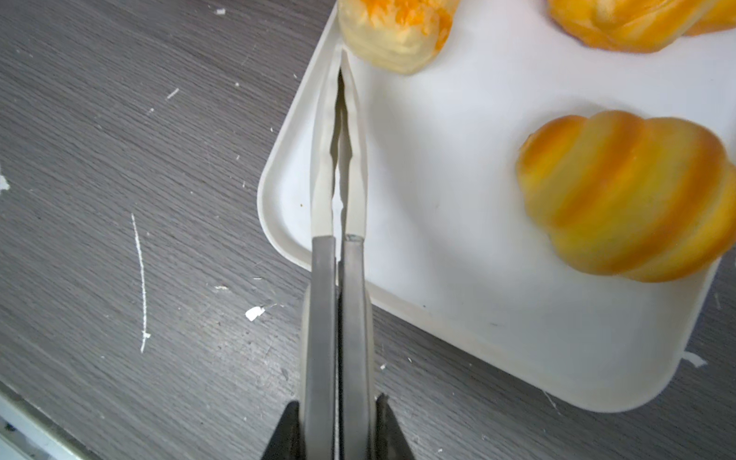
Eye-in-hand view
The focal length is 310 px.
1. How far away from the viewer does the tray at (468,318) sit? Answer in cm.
17.3 centimetres
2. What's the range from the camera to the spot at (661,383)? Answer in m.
0.160 metres
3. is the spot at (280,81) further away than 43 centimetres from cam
no
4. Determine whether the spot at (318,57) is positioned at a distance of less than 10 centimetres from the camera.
no
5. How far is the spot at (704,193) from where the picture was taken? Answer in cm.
13.0 centimetres
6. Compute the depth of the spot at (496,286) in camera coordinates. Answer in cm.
17.5 centimetres
